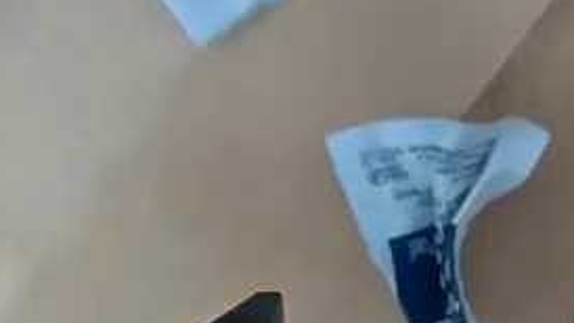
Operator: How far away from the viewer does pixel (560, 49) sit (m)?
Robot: 0.121
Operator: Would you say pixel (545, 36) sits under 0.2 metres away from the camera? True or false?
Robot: True.
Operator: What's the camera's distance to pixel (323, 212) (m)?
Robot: 0.133
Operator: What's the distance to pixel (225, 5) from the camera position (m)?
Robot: 0.127
